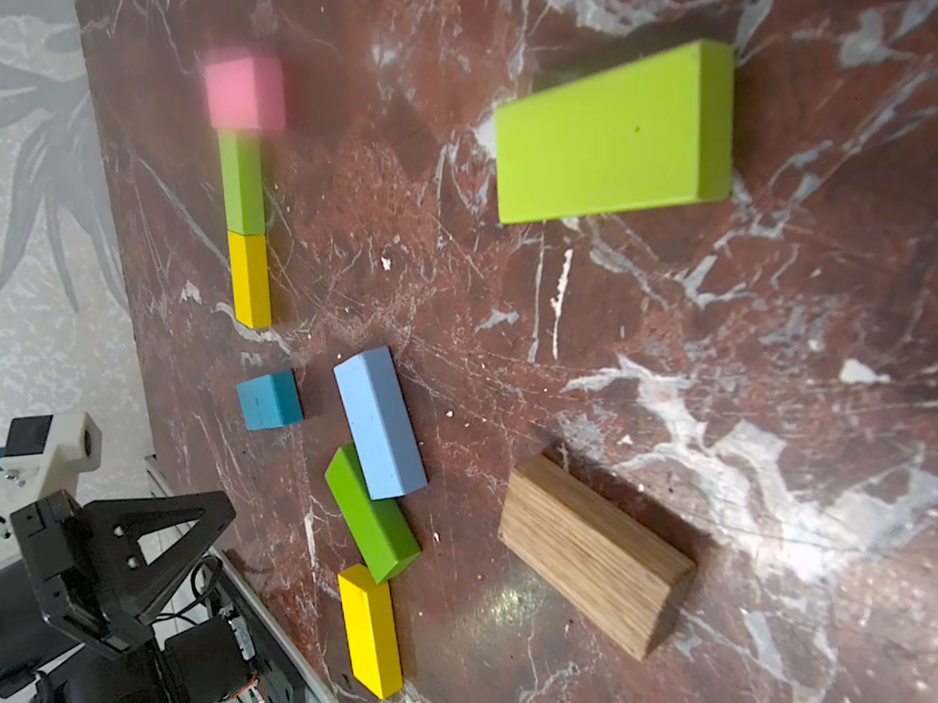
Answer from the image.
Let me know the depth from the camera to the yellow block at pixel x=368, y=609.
Its depth is about 30.3 centimetres.
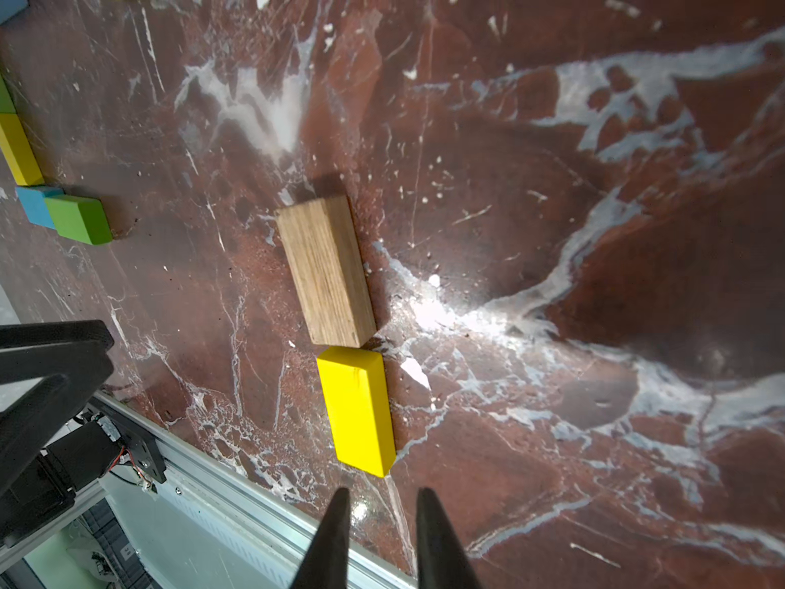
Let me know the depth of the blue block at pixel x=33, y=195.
Its depth is about 28.2 centimetres.
